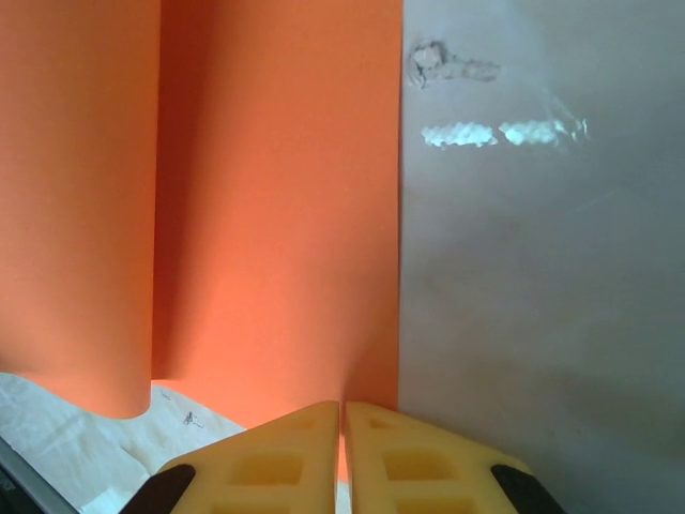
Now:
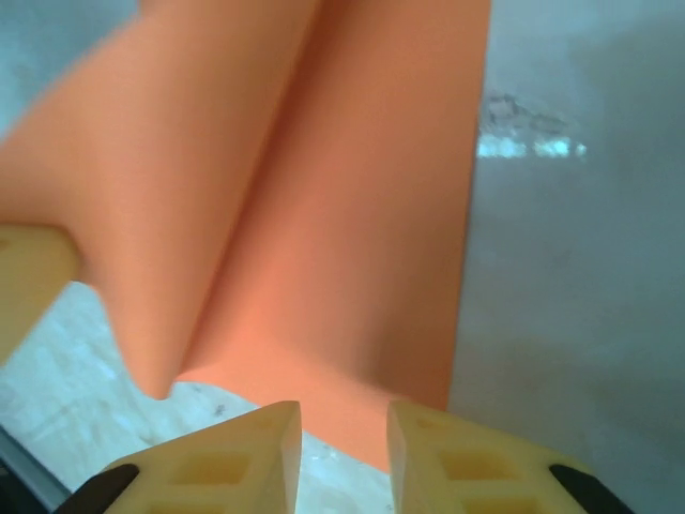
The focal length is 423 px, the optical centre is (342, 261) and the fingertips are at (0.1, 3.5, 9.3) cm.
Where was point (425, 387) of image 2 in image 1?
[379, 387]
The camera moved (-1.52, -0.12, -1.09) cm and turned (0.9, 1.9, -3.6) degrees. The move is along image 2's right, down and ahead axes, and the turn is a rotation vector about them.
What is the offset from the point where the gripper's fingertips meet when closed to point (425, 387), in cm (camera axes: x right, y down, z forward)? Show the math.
In image 1: (379, 387)
Lens distortion: small
Corrected for the turn = (379, 387) rotated by (-0.9, -1.9, 3.6) degrees = (357, 396)
Disparity in x = 357 - 425 = -68 px
Pixels from centre = 357 - 342 = 15 px
Depth = (focal length · move right - pixels from centre · move ahead) / disparity = (423 · (-1.52) - 15 · (-1.09)) / (-68) = (-642.96 - (-16.35)) / (-68) = -626.61 / (-68) = 9.2 cm
Right of the camera = (x - centre x) · depth / focal length = (425 - 342) · 9.2 / 423 = 1.8 cm
Down from the camera = (y - centre y) · depth / focal length = (387 - 261) · 9.2 / 423 = 2.7 cm
From the fingertips = (right, down, depth) - fingertips = (1.8, 2.7, 9.2) - (0.1, 3.5, 9.3) = (1.7, -0.8, -0.1) cm
If I closed now, would that point be between the fingertips? yes
